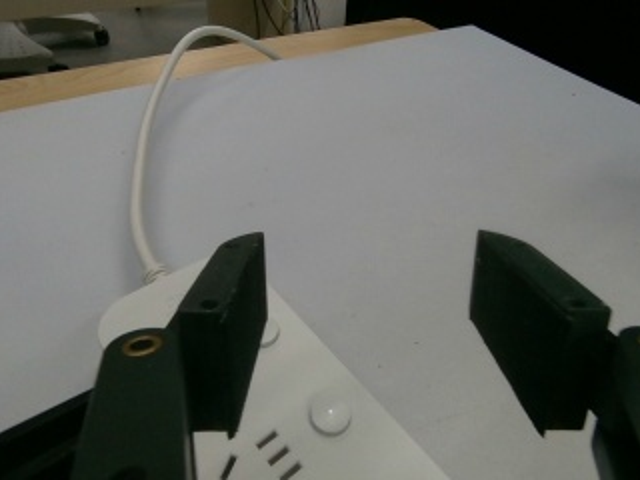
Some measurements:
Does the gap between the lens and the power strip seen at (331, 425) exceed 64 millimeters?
yes
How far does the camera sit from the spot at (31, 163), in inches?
11 inches
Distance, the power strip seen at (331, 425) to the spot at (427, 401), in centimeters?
6 centimeters
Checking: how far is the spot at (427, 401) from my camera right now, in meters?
0.19 meters
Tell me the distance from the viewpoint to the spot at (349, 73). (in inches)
16 inches
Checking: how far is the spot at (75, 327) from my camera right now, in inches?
8 inches
